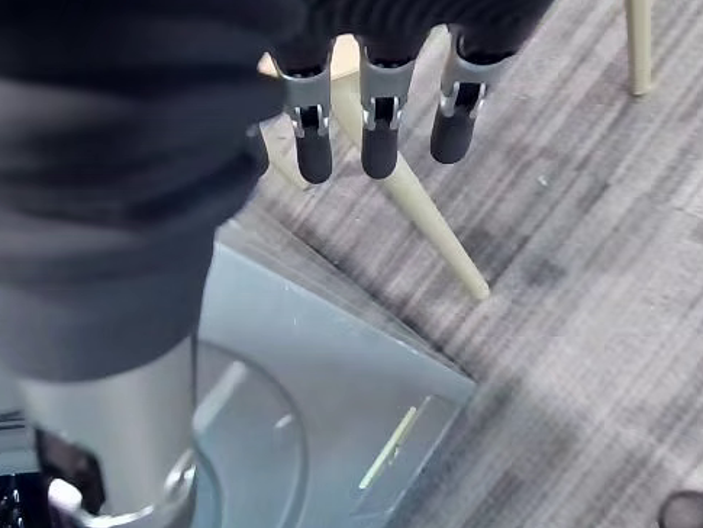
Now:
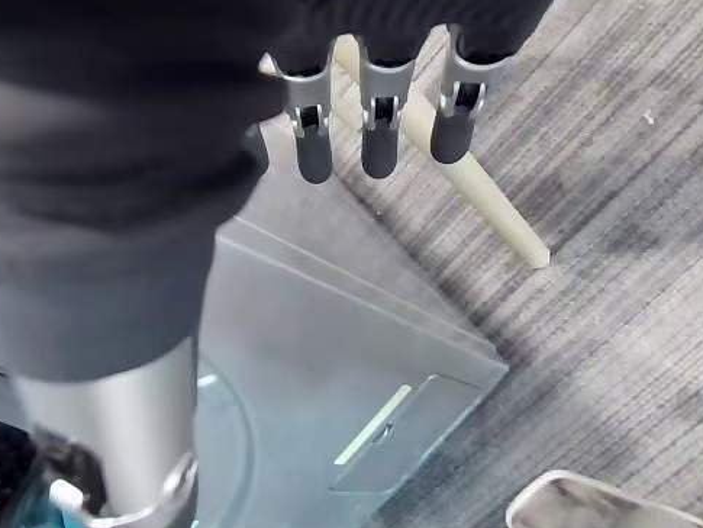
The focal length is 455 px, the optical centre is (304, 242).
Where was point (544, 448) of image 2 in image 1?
[510, 445]
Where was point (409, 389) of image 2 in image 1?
[414, 410]
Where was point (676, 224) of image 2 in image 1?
[574, 258]
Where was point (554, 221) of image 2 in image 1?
[486, 261]
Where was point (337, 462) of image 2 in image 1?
[360, 485]
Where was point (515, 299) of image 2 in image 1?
[466, 326]
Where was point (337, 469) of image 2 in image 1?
[359, 493]
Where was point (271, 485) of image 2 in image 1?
[315, 514]
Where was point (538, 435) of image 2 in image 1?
[503, 436]
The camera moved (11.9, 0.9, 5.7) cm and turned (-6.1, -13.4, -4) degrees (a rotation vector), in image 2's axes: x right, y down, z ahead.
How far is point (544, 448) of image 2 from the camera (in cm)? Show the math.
In image 1: (510, 445)
Lens distortion: small
With the camera's turn undone = (510, 445) rotated by (6.1, 13.4, 4) degrees = (627, 432)
Disparity in x = 627 - 544 = 83 px
Pixels from centre = 627 - 304 = 323 px
Depth = (focal length * move right - pixels from centre * move ahead) / disparity = (455 * 11.9 - 323 * 5.7) / 83 = (5414.5 - 1841.1) / 83 = 3573.4 / 83 = 43.1 cm
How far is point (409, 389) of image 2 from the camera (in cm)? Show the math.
In image 1: (414, 410)
Lens distortion: small
With the camera's turn undone = (414, 410) rotated by (6.1, 13.4, 4) degrees = (518, 380)
Disparity in x = 518 - 409 = 109 px
Pixels from centre = 518 - 304 = 214 px
Depth = (focal length * move right - pixels from centre * move ahead) / disparity = (455 * 11.9 - 214 * 5.7) / 109 = (5414.5 - 1219.8) / 109 = 4194.7 / 109 = 38.5 cm
